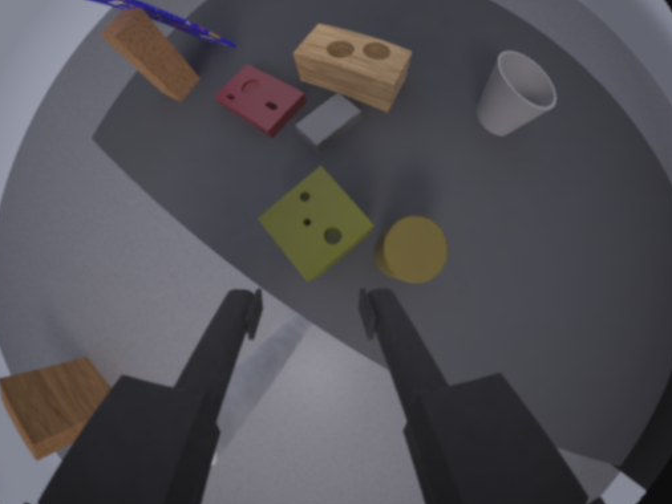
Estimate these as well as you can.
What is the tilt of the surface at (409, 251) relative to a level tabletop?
0 degrees
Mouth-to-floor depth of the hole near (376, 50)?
19 mm
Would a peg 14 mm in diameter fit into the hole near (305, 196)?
no
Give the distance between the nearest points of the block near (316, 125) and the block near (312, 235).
45 mm
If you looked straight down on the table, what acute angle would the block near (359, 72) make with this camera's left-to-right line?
28 degrees
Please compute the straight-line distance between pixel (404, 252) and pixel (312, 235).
70 mm
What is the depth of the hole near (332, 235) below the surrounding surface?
10 mm
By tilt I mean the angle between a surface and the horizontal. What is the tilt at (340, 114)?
1 degree
